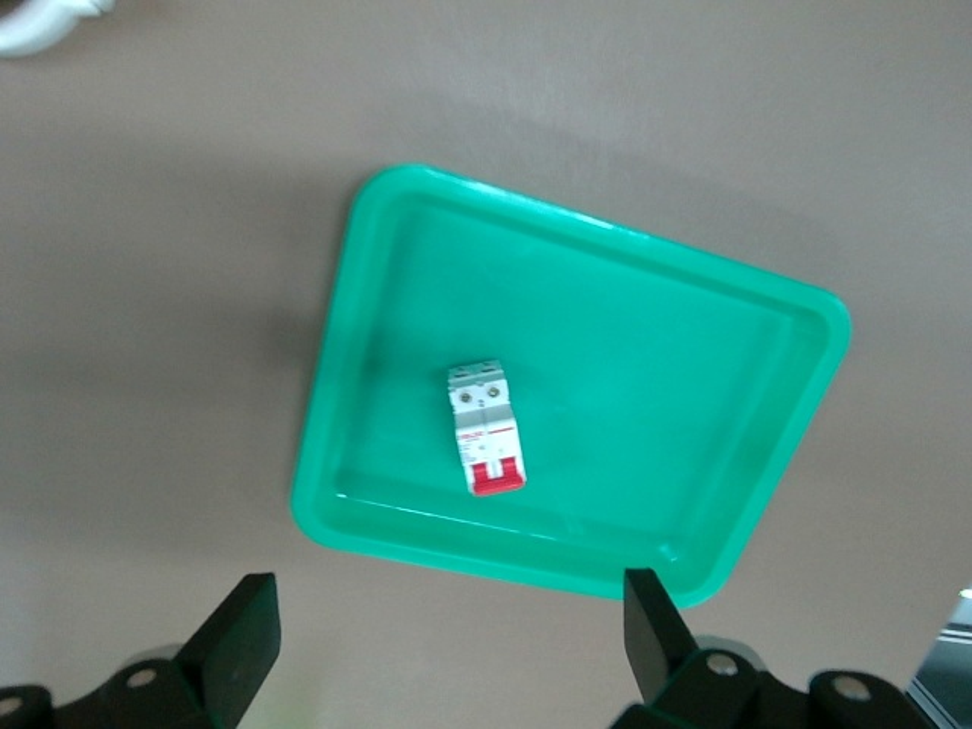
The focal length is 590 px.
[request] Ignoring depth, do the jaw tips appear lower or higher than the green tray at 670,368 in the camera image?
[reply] Lower
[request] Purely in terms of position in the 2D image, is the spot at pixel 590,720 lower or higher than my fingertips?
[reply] Lower
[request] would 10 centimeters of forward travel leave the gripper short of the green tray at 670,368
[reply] Yep
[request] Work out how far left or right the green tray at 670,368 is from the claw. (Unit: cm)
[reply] right by 14.0
